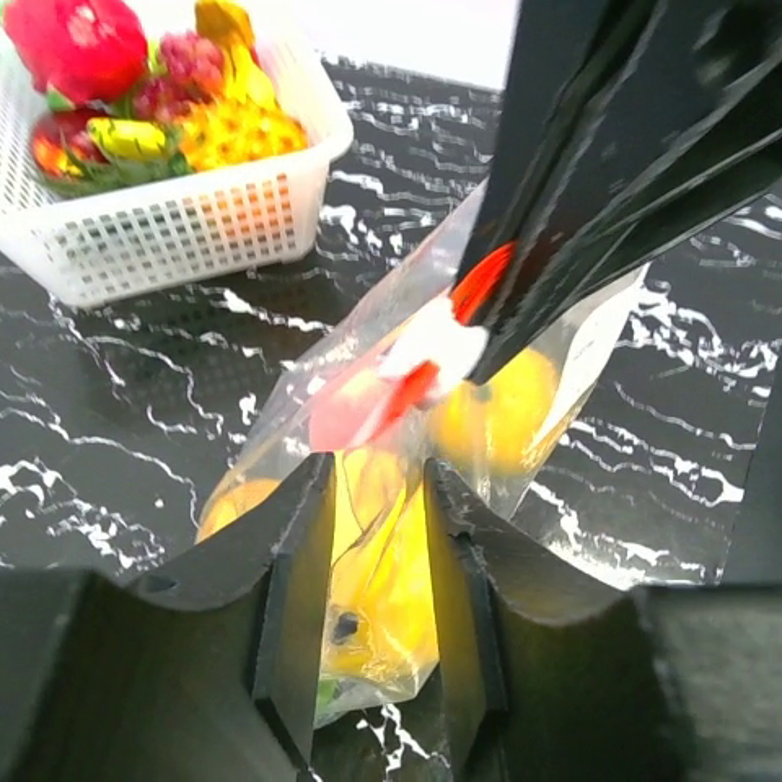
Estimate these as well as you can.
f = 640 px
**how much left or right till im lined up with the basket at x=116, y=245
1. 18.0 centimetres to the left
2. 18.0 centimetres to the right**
1

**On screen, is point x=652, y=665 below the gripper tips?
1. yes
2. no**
1

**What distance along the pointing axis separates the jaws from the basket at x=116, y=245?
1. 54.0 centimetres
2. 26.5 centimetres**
2

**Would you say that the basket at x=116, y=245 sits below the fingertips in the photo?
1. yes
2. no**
2

